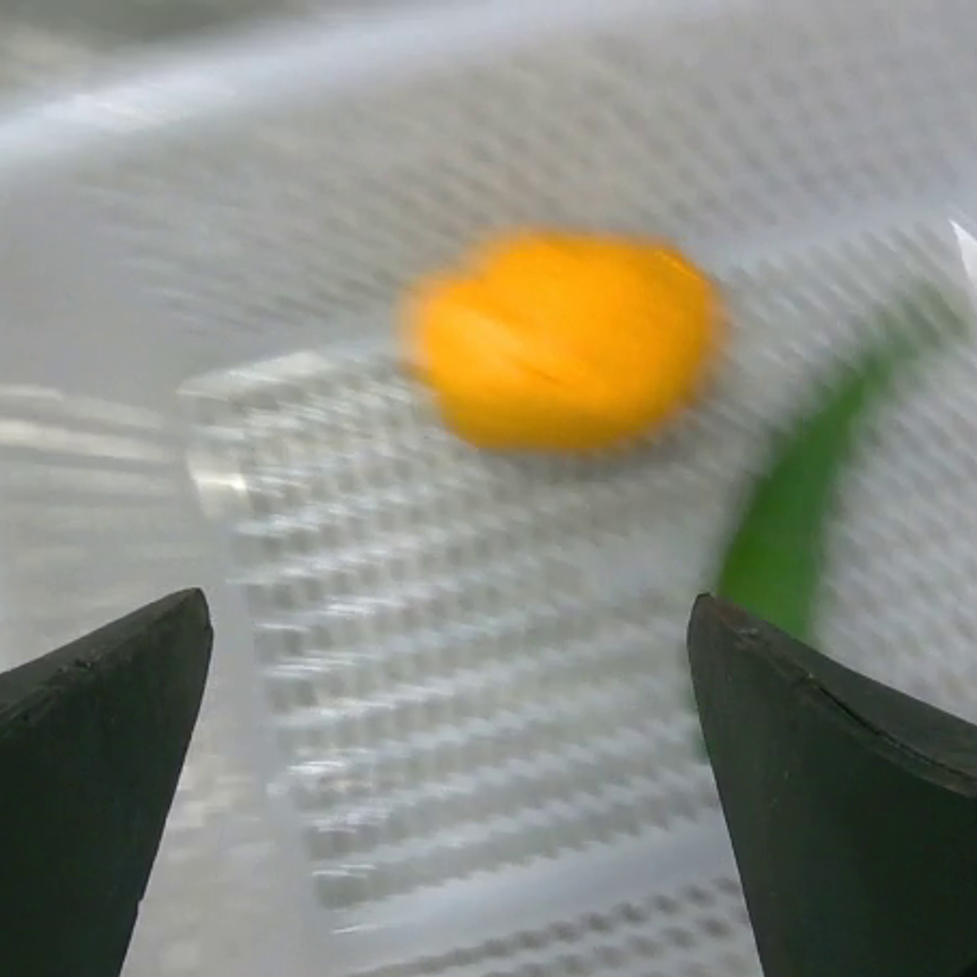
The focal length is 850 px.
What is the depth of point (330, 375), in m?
0.285
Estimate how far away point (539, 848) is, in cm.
27.0
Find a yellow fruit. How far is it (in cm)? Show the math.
Pixel: (567, 343)
Opposite edges: (558, 448), (564, 233)
Span in the image = √((564 - 558)² + (448 - 233)²) = 215 px
Real span ≈ 6.2 cm
Distance from the camera = focal length · real span / span in the image = 850 · 6.2 / 215 = 24.5 cm
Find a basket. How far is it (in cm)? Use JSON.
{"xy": [125, 386], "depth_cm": 28.5}
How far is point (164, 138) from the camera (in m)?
0.292
